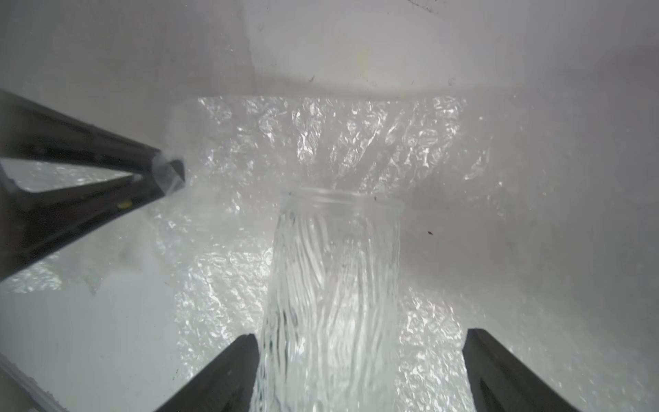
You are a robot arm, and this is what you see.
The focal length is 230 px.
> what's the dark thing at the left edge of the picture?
a black gripper finger, it looks like
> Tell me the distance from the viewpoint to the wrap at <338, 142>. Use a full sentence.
The wrap at <338, 142> lies at roughly 0.155 m from the camera.
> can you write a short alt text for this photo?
a robot gripper's view of crinkled clear plastic lying on a pale grey surface.
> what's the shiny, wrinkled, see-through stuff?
clear plastic film or wrapping
